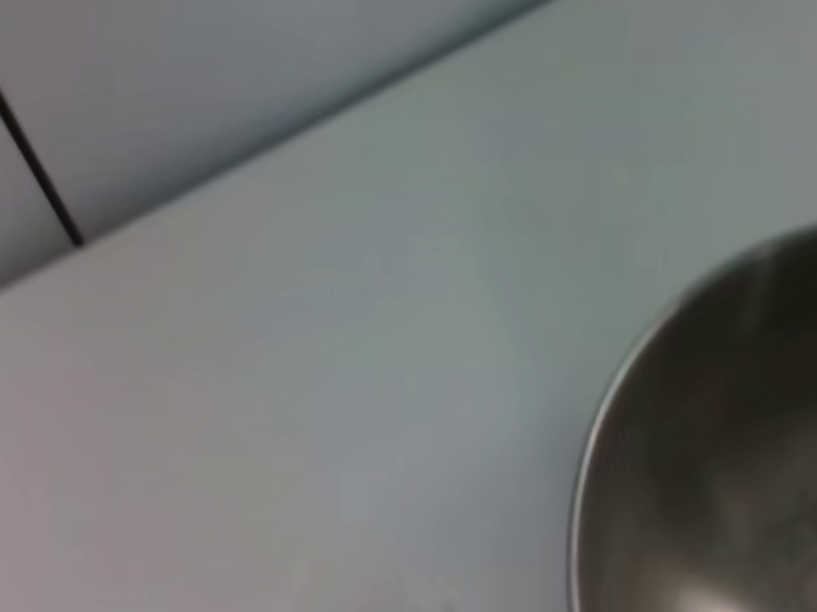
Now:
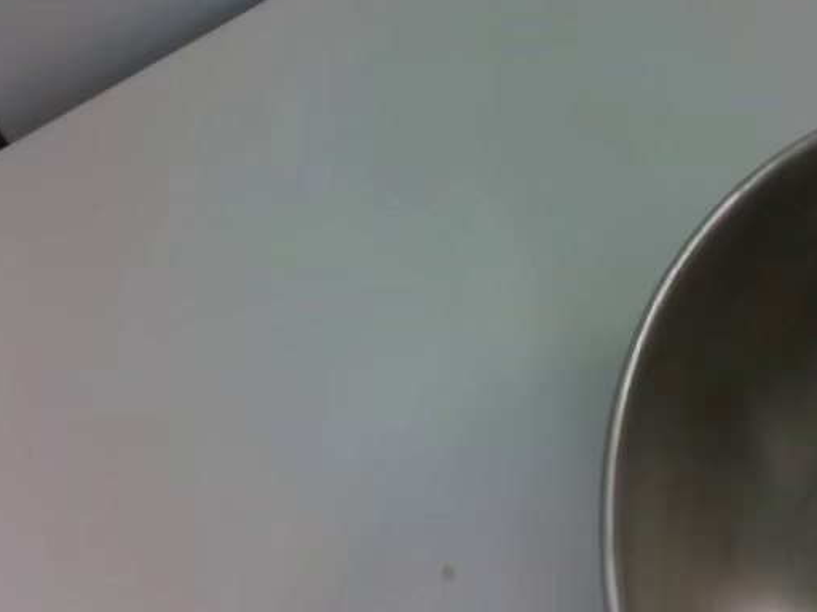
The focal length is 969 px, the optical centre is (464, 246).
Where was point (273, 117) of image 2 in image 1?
[312, 214]
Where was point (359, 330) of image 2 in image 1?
[381, 398]
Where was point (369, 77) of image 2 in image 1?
[395, 182]
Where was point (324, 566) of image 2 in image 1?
[346, 598]
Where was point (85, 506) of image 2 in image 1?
[144, 542]
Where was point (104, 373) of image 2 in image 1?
[163, 430]
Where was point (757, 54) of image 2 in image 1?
[728, 170]
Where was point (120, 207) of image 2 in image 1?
[180, 289]
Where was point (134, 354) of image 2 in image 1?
[189, 414]
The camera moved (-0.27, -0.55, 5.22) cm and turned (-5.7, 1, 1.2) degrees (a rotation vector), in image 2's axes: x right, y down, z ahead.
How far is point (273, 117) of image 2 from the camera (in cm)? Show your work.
Match in image 1: (312, 214)
Lens distortion: small
Without the rotation = (312, 214) rotated by (5.7, -1, -1.2) degrees = (292, 120)
Parallax in x = 292 - 273 = 19 px
Pixels from centre = 292 - 464 = -172 px
Depth = (focal length * move right - pixels from centre * move ahead) / parallax = (969 * (-0.27) - (-172) * 5.22) / 19 = (-261.63 - (-897.84)) / 19 = 636.21 / 19 = 33.5 cm
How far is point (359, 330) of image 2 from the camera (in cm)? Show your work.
Match in image 1: (381, 398)
Lens distortion: small
Without the rotation = (381, 398) rotated by (5.7, -1, -1.2) degrees = (367, 302)
Parallax in y = 302 - 330 = -28 px
Pixels from centre = 302 - 246 = 56 px
Depth = (focal length * move down - pixels from centre * move ahead) / parallax = (969 * (-0.55) - 56 * 5.22) / (-28) = (-532.95 - 292.32) / (-28) = -825.27 / (-28) = 29.5 cm
